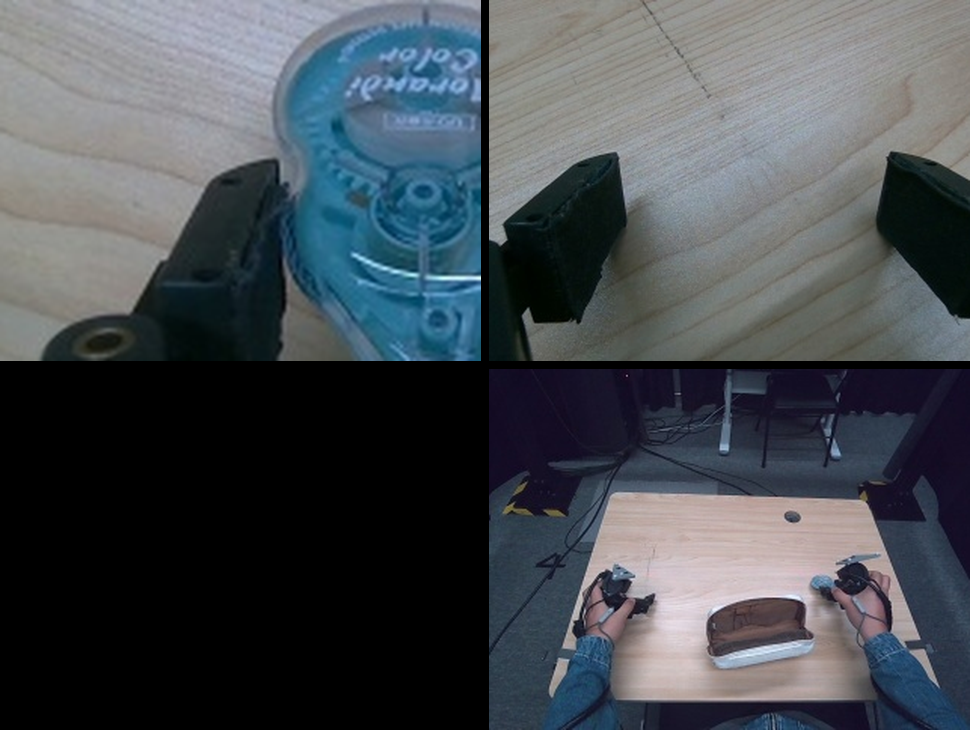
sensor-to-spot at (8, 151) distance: 15 cm
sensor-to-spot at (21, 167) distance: 15 cm
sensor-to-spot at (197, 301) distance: 7 cm
